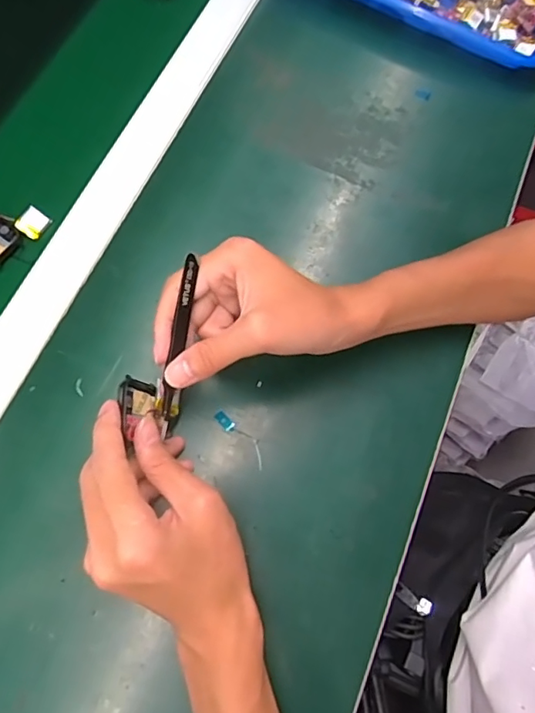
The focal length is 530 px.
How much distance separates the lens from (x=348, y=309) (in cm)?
34.4

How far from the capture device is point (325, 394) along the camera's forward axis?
0.40 m

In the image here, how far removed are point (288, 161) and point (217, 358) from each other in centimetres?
22.2

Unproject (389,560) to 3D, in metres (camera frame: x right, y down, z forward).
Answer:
(0.085, 0.142, 0.368)

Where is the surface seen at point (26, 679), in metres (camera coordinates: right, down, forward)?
(-0.148, 0.198, 0.324)

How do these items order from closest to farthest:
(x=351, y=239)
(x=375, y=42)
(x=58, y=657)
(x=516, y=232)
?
(x=58, y=657)
(x=516, y=232)
(x=351, y=239)
(x=375, y=42)

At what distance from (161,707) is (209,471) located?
0.15 meters

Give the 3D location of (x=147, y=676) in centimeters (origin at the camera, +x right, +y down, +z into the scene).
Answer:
(-7.5, 20.1, 33.1)

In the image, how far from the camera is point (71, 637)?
13.16 inches

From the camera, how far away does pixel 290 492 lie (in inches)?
14.78

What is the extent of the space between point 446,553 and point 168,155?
437 millimetres

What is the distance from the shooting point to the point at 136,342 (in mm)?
403

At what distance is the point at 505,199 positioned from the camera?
0.47 m

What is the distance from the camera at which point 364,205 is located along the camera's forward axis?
459mm

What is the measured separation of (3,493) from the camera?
1.169ft

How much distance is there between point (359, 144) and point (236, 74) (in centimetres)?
12.9

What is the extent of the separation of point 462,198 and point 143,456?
0.35 m

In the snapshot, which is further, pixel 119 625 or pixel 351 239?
pixel 351 239

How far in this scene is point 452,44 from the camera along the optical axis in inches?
20.52

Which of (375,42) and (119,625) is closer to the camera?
(119,625)

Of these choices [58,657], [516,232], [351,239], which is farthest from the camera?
[351,239]

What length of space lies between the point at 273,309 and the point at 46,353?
0.18 meters
